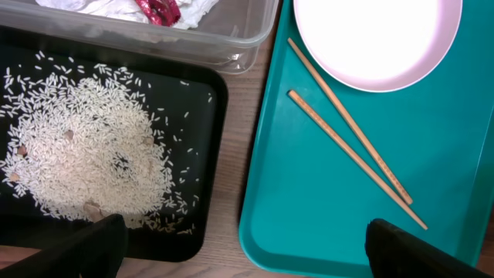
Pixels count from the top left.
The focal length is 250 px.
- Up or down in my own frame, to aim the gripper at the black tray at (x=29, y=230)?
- For pointing at the black tray at (x=29, y=230), the required vertical shift in the gripper frame is down.
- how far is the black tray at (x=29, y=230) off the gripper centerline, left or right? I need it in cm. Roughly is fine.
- For the black tray at (x=29, y=230): 22 cm to the left.
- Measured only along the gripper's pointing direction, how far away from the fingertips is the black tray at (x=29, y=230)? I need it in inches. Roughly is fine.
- That'd be 4 in.
